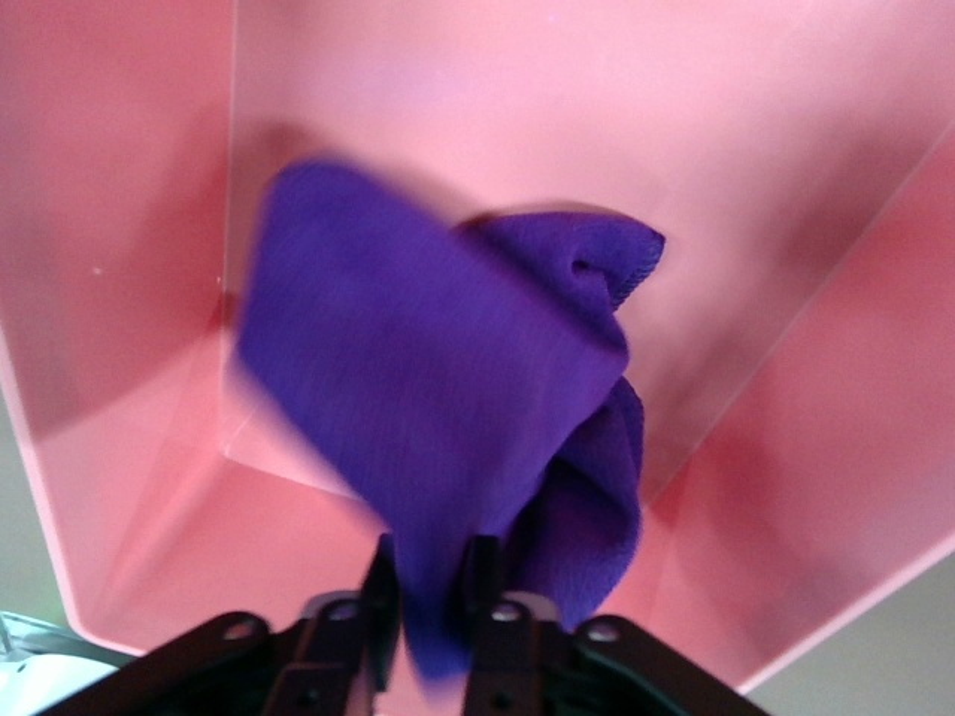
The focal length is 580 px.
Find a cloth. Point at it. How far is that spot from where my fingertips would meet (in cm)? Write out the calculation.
Where the fingertips would meet: at (443, 570), depth ≈ 16.4 cm
Cloth: at (449, 388), depth ≈ 17.2 cm
Ahead = object depth - fingertip depth = 17.2 - 16.4 = 0.8 cm
Right of the fingertips ≈ 0.2 cm
Down from the fingertips ≈ -5.1 cm
Total distance = √(ahead² + right² + down²) = √(0.8² + 0.2² + (-5.1)²) = 5.2 cm
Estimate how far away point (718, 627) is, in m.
0.208
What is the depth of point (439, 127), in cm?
19.2
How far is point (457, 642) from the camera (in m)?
0.140
